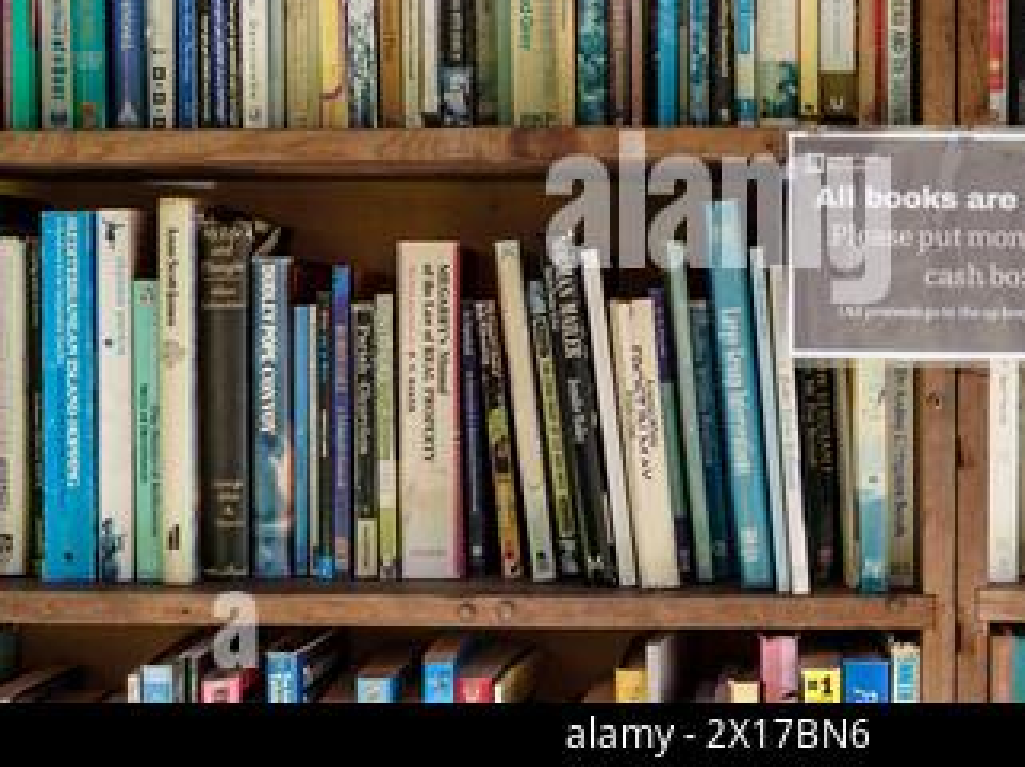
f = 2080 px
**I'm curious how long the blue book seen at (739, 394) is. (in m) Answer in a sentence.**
I'd put the blue book seen at (739, 394) at 0.25 metres.

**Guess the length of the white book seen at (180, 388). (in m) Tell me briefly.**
Around 0.25 metres, longest side.

